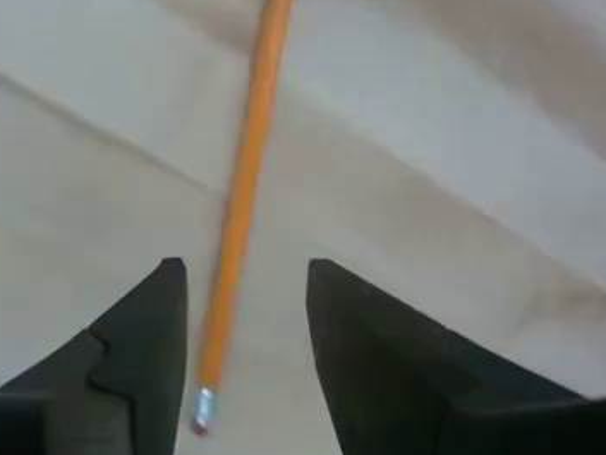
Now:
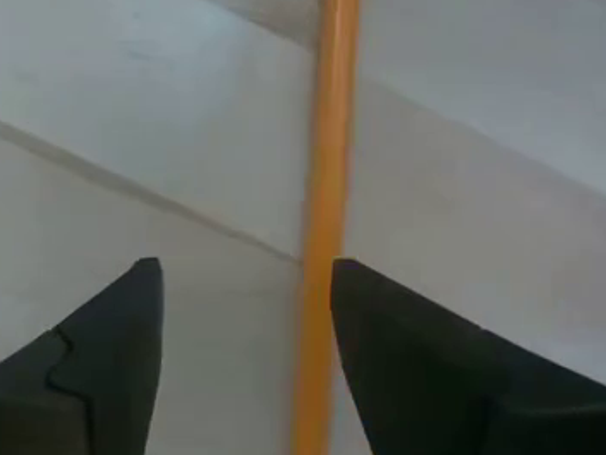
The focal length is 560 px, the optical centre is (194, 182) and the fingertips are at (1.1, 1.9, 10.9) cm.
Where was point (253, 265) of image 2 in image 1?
[196, 203]
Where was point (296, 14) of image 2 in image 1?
[238, 31]
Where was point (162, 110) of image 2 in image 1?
[139, 90]
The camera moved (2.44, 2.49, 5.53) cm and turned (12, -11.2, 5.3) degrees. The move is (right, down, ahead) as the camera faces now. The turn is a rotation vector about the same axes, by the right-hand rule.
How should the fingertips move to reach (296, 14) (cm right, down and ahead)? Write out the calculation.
Match in image 1: (238, 31)
Lens distortion: small
Corrected for the turn = (238, 31) rotated by (-12, 11.2, -5.3) degrees = (339, 141)
Disparity in y = 141 - 14 = 127 px
Pixels from centre = 141 - 182 = -41 px
Depth = (focal length * move down - pixels from centre * move ahead) / disparity = (560 * 2.49 - (-41) * 5.53) / 127 = (1394.4 - (-226.73)) / 127 = 1621.13 / 127 = 12.8 cm
Right of the camera = (x - centre x) * depth / focal length = (296 - 194) * 12.8 / 560 = 2.3 cm
Down from the camera = (y - centre y) * depth / focal length = (14 - 182) * 12.8 / 560 = -3.8 cm
Offset = (right, down, depth) - fingertips = (2.3, -3.8, 12.8) - (1.1, 1.9, 10.9) = (1.2, -5.7, 1.9) cm
Between the fingers? no
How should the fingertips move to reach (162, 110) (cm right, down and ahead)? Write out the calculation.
Match in image 1: (139, 90)
Lens distortion: small
Corrected for the turn = (139, 90) rotated by (-12, 11.2, -5.3) degrees = (246, 209)
Disparity in y = 209 - 110 = 99 px
Pixels from centre = 209 - 182 = 27 px
Depth = (focal length * move down - pixels from centre * move ahead) / disparity = (560 * 2.49 - 27 * 5.53) / 99 = (1394.4 - 149.31) / 99 = 1245.09 / 99 = 12.6 cm
Right of the camera = (x - centre x) * depth / focal length = (162 - 194) * 12.6 / 560 = -0.7 cm
Down from the camera = (y - centre y) * depth / focal length = (110 - 182) * 12.6 / 560 = -1.6 cm
Offset = (right, down, depth) - fingertips = (-0.7, -1.6, 12.6) - (1.1, 1.9, 10.9) = (-1.8, -3.5, 1.7) cm
Between the fingers? no
